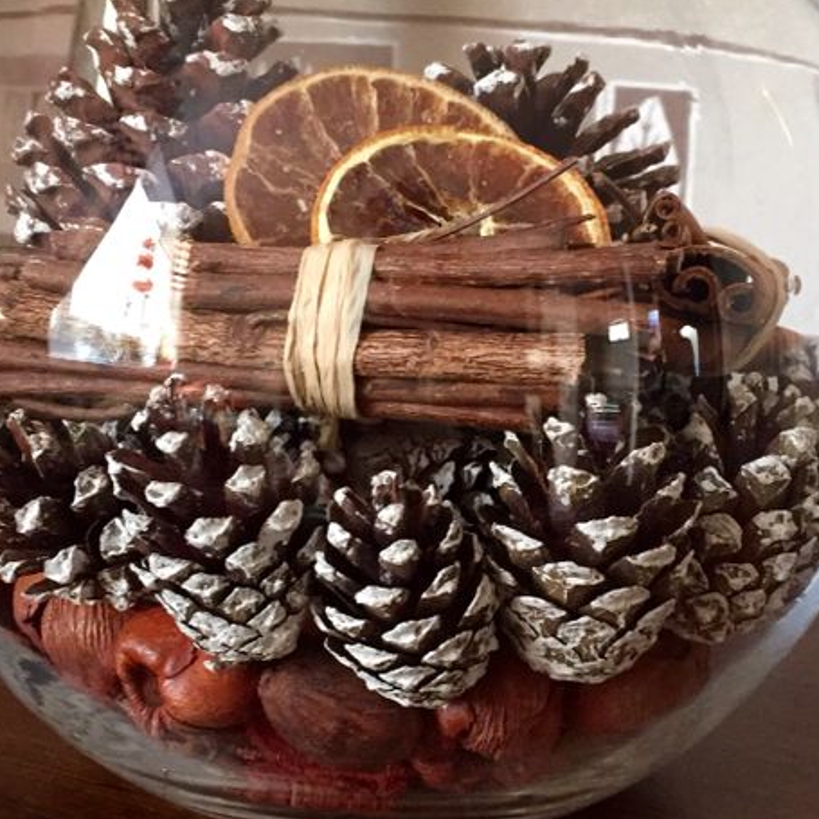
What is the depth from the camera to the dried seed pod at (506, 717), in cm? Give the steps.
Edge pixels: (464, 754), (547, 680)
True size across the view ≈ 2.5 cm
Apparent size = sqrt((547 - 464)^2 + (754 - 680)^2) = 111 px
Focal length ≈ 1500 px
Depth = focal length * true size / apparent size = 1500 * 2.5 / 111 = 33.8 cm
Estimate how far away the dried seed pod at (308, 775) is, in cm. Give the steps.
Edge pixels: (241, 739), (407, 791)
True size across the view ≈ 4.1 cm
Apparent size = sqrt((407 - 241)^2 + (791 - 739)^2) = 174 px
Depth = focal length * true size / apparent size = 1500 * 4.1 / 174 = 35.3 cm
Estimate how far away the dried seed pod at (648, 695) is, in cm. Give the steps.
Edge pixels: (571, 732), (709, 653)
True size across the view ≈ 3.7 cm
Apparent size = sqrt((709 - 571)^2 + (732 - 653)^2) = 159 px
Depth = focal length * true size / apparent size = 1500 * 3.7 / 159 = 34.9 cm
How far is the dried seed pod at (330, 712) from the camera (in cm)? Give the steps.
Edge pixels: (263, 671), (401, 764)
True size across the view ≈ 3.7 cm
Apparent size = sqrt((401 - 263)^2 + (764 - 671)^2) = 166 px
Depth = focal length * true size / apparent size = 1500 * 3.7 / 166 = 33.4 cm
